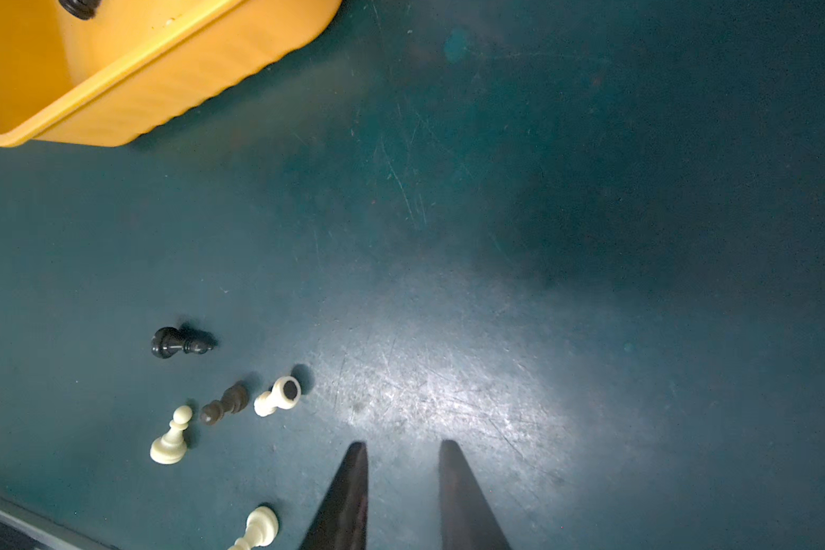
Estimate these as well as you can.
fingertips to the black pawn @ (178, 342) - 205 mm
left/right shift for the cream pawn @ (170, 437) - left: 155 mm
the cream pawn @ (170, 437) ahead of fingertips along the approach axis - 107 mm
